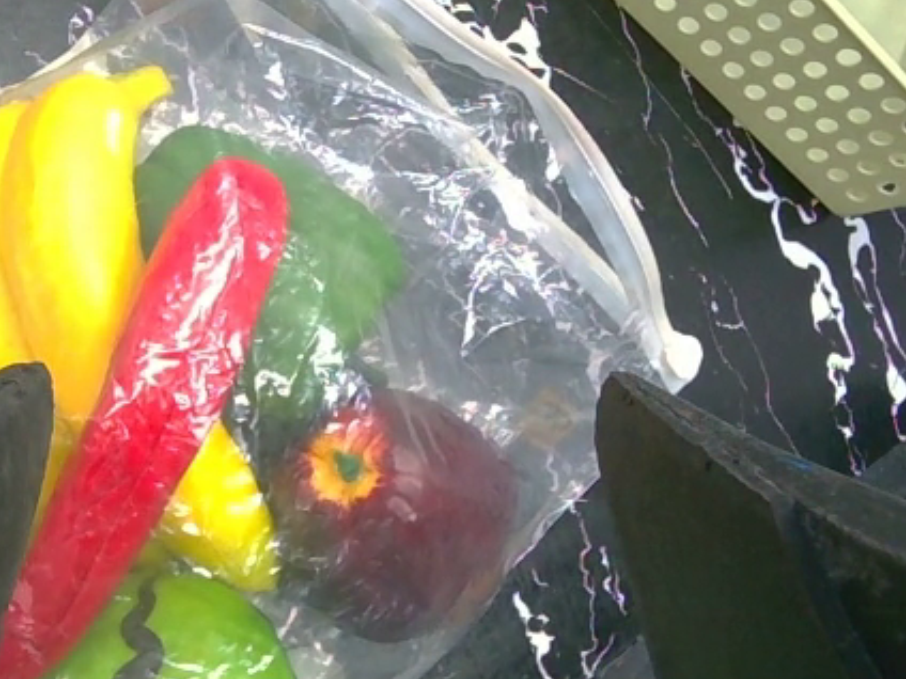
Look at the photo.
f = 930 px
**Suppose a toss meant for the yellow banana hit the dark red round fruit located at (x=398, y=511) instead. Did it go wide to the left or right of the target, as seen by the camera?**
Right.

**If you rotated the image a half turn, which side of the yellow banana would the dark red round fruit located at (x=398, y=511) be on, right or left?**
Left.

